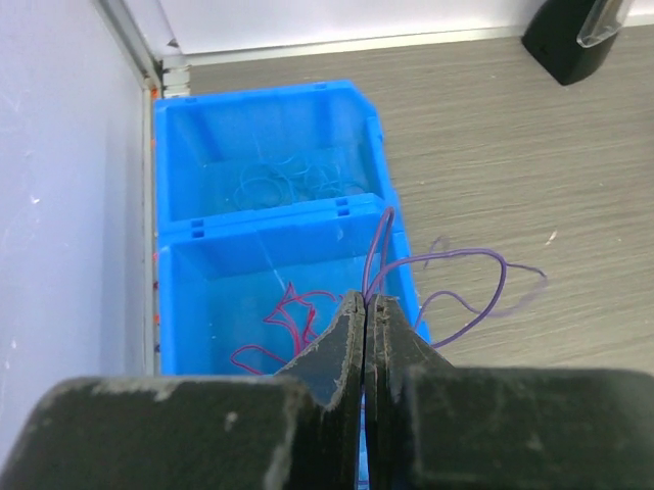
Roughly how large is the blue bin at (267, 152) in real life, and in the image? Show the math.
Real size ≈ 24.3 cm
Edges: (156, 167), (382, 143)
Apparent size = √((382 − 156)² + (167 − 143)²) = 227 px
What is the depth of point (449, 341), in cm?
49.8
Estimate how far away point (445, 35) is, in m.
0.66
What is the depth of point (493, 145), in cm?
59.7
